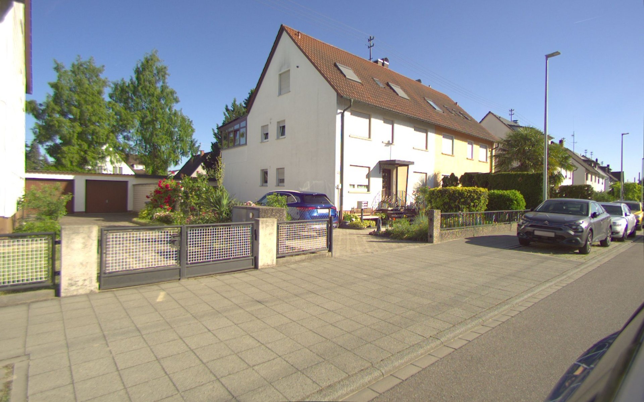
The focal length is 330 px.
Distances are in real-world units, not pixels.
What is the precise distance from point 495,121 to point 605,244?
99.5 feet

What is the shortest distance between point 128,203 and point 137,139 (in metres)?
23.8

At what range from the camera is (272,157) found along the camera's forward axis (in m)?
20.1

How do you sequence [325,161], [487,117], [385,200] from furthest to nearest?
1. [487,117]
2. [385,200]
3. [325,161]

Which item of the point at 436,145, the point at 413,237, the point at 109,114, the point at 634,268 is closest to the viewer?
the point at 634,268

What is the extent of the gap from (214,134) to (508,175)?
118 ft

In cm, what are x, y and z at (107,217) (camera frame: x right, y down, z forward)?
(-1149, 109, 1819)

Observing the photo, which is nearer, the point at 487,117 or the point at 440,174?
the point at 440,174

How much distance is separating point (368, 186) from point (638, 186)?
72.4m

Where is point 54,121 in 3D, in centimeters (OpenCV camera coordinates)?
(-2470, -682, 3122)

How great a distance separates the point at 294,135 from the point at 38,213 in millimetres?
11644

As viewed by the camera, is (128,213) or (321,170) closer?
(321,170)

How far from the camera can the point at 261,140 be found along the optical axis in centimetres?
2112

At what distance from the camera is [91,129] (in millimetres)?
33160

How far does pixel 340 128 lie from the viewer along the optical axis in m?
16.0

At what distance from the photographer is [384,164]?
59.8 ft

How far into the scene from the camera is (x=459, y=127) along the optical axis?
2243 cm

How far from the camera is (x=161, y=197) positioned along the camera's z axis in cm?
1691

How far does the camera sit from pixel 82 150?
113 feet

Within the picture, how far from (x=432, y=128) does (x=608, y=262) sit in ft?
47.5

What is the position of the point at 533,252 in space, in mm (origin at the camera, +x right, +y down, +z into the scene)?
(5759, 1415, 8874)

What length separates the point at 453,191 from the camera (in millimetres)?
15579

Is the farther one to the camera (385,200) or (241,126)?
(241,126)
